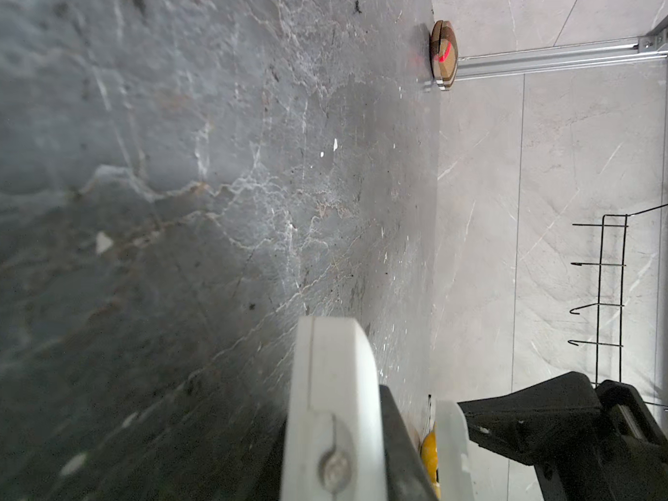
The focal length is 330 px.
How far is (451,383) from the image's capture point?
2.610ft

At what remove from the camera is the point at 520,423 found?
0.175m

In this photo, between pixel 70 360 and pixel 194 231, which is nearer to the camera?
pixel 70 360

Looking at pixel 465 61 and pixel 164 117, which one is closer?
pixel 164 117

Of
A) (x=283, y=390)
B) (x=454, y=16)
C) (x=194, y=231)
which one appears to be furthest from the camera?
(x=454, y=16)

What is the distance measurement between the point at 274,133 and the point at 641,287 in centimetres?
84.6

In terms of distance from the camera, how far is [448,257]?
0.782 metres

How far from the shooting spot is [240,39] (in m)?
0.086

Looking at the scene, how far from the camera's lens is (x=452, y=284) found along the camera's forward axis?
78.2 centimetres

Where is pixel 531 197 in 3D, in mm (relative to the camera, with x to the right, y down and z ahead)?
(445, -113, 710)

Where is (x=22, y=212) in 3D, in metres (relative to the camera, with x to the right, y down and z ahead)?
(-0.045, -0.005, 0.048)

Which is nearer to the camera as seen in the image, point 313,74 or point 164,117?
point 164,117

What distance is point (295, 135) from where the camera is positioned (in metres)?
0.118

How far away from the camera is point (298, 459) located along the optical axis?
2.20 inches

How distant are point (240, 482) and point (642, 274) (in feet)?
2.780

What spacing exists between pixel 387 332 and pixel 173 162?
25.1cm

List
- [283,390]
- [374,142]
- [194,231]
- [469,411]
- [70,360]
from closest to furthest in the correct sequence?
[70,360] < [194,231] < [283,390] < [469,411] < [374,142]

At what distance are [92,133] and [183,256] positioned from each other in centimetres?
2.9

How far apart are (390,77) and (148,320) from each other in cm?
24.2

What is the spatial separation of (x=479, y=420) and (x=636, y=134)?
2.524ft

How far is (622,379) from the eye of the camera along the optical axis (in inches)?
26.25

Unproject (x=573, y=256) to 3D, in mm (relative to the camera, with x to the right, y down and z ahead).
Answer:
(516, 9, 686)

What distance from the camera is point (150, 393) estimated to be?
0.233ft
